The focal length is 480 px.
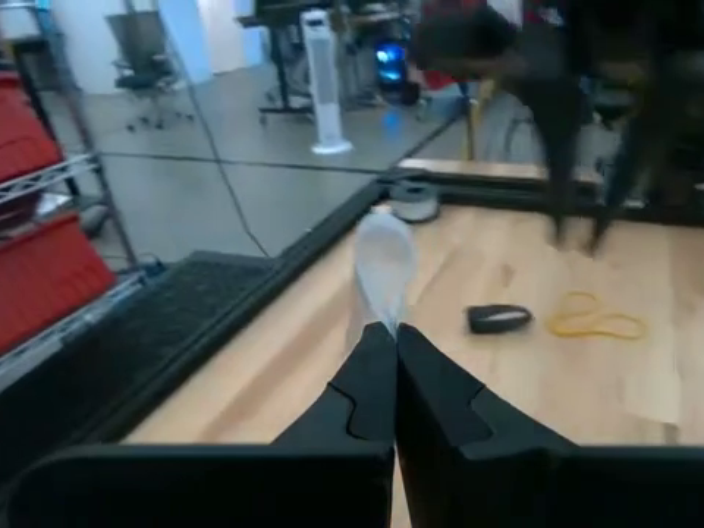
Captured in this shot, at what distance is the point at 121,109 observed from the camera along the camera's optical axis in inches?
200.23

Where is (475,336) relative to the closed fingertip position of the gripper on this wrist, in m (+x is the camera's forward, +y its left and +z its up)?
(0.309, -0.099, -0.044)

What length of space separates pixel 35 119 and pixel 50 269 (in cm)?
34.2

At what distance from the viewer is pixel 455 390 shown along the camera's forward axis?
7.3cm

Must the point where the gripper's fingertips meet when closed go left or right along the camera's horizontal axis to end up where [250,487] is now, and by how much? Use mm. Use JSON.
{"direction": "left", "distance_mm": 17}

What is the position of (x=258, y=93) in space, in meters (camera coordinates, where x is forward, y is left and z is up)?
(5.084, 0.999, 1.827)

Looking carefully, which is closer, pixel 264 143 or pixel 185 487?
pixel 185 487

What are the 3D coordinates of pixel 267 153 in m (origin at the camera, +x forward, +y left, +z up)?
(3.816, 0.678, 0.887)

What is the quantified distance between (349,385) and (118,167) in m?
4.43

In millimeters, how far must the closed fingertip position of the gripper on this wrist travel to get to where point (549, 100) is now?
142

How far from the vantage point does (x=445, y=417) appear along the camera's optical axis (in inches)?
2.60

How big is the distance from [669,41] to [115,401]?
0.41 m

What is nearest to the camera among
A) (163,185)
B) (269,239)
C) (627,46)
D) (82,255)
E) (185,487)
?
(185,487)

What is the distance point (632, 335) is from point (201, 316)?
1.983ft

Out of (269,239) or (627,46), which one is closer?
(627,46)

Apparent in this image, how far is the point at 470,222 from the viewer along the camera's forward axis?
61.8 centimetres

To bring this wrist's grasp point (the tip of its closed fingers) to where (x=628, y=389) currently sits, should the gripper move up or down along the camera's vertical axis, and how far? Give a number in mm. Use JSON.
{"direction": "down", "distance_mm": 72}

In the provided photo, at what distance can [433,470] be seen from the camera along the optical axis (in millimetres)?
70

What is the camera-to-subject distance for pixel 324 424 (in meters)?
0.06

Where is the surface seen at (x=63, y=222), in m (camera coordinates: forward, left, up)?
(1.161, 0.711, 0.103)

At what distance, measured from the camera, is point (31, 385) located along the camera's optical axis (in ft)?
2.14

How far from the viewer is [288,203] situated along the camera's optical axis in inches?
111.85

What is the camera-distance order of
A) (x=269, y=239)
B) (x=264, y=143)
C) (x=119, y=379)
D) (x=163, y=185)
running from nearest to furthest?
(x=119, y=379)
(x=269, y=239)
(x=163, y=185)
(x=264, y=143)

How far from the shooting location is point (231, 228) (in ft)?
8.54

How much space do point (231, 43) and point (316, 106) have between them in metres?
1.92

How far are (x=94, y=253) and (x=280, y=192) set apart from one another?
186.7 cm

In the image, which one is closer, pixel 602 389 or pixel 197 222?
pixel 602 389
